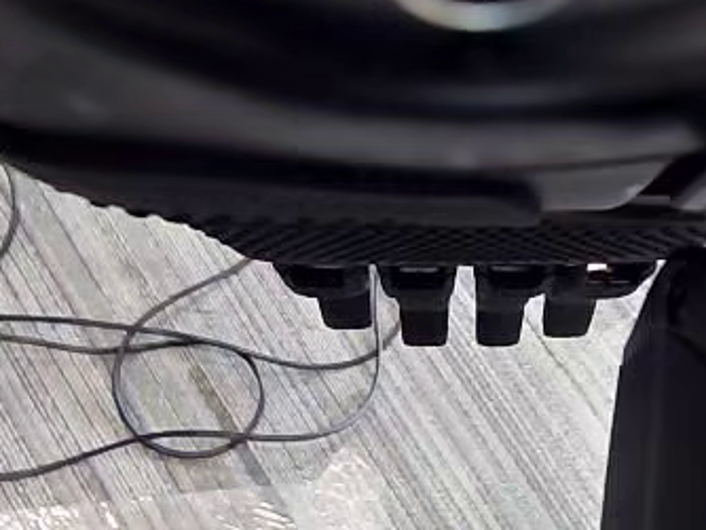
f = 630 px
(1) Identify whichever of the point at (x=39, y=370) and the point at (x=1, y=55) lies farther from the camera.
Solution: point at (x=39, y=370)
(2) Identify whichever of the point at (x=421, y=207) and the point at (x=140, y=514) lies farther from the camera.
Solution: point at (x=140, y=514)
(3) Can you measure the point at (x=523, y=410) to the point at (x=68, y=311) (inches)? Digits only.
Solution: 17.6
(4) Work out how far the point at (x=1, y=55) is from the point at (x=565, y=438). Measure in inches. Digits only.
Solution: 24.3
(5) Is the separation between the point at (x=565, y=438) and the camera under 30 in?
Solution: yes
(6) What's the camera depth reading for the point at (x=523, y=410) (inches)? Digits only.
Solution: 23.8
